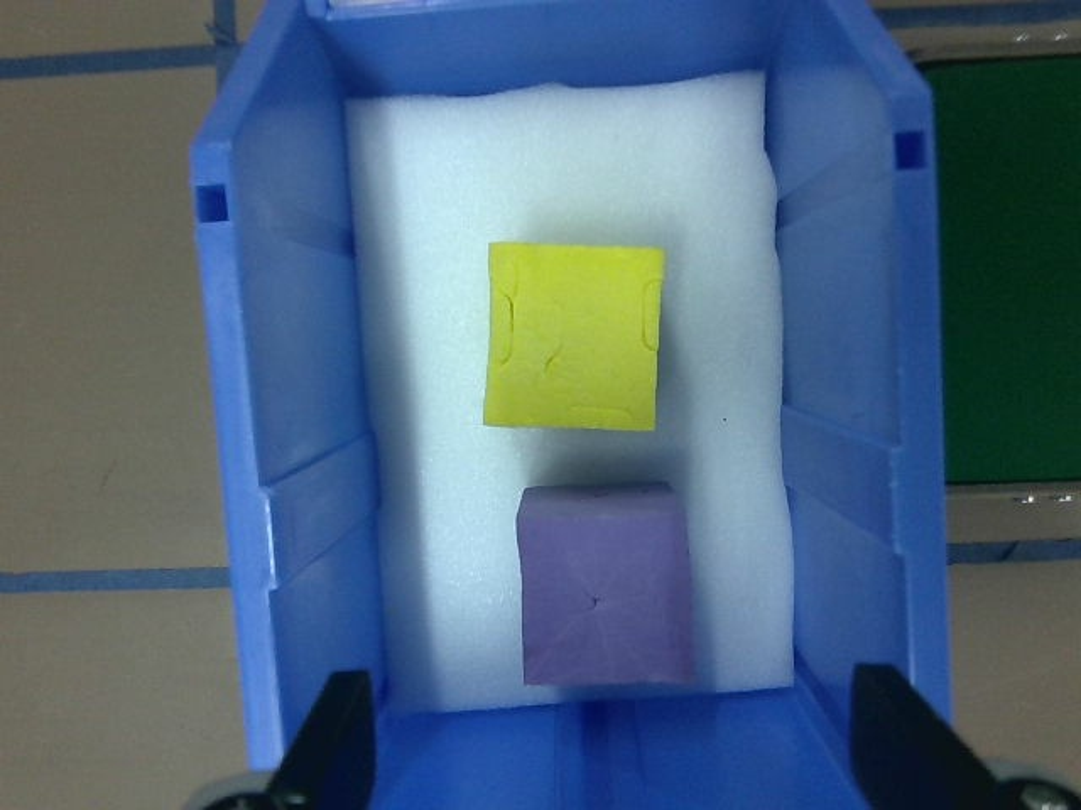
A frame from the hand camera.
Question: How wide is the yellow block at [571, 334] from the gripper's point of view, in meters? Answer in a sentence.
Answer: Side to side, the width of the yellow block at [571, 334] is about 0.059 m.

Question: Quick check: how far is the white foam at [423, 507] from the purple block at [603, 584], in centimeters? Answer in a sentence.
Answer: The distance from the white foam at [423, 507] to the purple block at [603, 584] is 9.4 cm.

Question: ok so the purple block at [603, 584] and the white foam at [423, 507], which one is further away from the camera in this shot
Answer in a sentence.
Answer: Of the purple block at [603, 584] and the white foam at [423, 507], the one farther from the camera is the white foam.

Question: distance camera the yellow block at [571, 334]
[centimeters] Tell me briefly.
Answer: The depth of the yellow block at [571, 334] is 27.2 cm.

